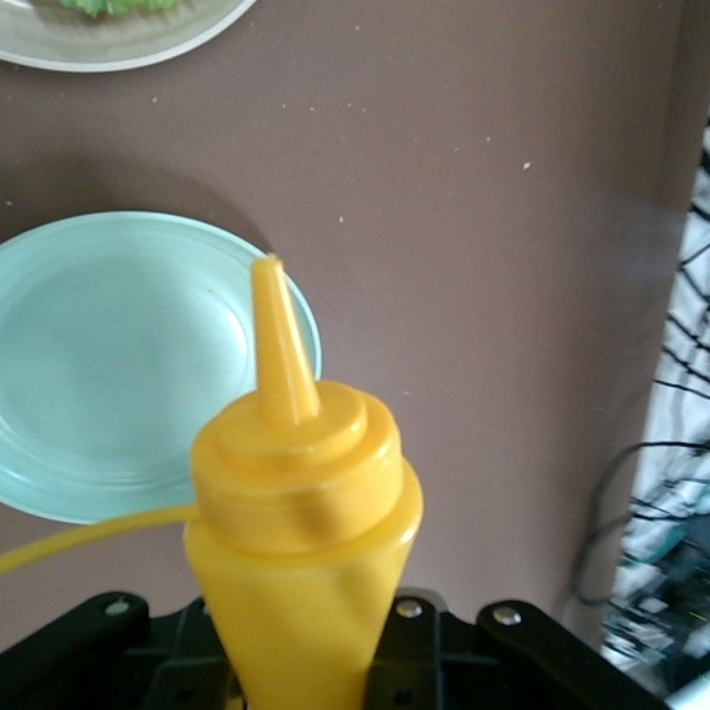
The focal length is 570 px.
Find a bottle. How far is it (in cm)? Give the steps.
Pixel: (301, 516)
Opposite edges: (191, 460), (415, 532)
Apparent span = sqrt((415 - 191)^2 + (532 - 460)^2) = 235 px
Real span: about 4.1 cm
Depth = focal length * real span / apparent span = 570 * 4.1 / 235 = 9.9 cm
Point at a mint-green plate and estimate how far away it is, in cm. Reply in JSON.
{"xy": [62, 372], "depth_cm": 30.8}
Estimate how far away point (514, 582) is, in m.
0.651
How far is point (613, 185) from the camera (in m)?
0.401
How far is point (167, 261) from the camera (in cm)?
29.6
